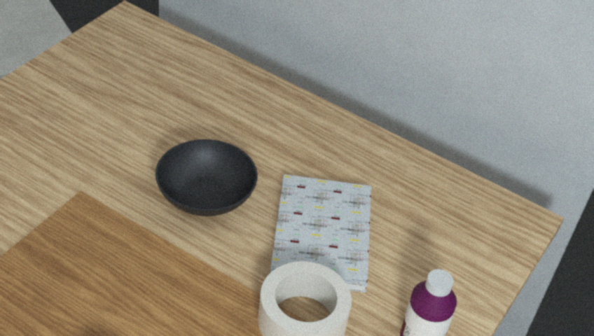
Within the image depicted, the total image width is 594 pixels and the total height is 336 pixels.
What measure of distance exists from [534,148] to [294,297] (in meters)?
0.49

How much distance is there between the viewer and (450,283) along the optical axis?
3.466ft

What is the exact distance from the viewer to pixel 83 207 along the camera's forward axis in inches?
48.62

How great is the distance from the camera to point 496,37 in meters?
1.34

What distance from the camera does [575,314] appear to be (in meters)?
2.38

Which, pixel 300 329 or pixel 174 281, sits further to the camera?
pixel 174 281

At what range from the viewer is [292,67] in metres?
1.61

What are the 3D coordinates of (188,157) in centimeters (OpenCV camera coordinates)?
(-15.4, -1.4, 129.7)

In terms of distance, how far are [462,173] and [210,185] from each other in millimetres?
377

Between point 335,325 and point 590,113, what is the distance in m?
0.52

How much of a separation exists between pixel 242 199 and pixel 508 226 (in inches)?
14.87

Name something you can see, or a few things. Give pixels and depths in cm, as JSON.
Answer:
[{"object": "bowl", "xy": [206, 177], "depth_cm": 129.7}]

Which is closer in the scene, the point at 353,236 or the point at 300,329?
the point at 300,329

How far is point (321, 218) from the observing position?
1.25m

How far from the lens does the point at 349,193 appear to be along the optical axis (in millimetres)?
1290

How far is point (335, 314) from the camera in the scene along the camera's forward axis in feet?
3.57

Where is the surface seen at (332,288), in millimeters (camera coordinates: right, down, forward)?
(43, 147, 1122)

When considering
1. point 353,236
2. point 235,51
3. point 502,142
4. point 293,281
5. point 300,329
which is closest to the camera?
point 300,329
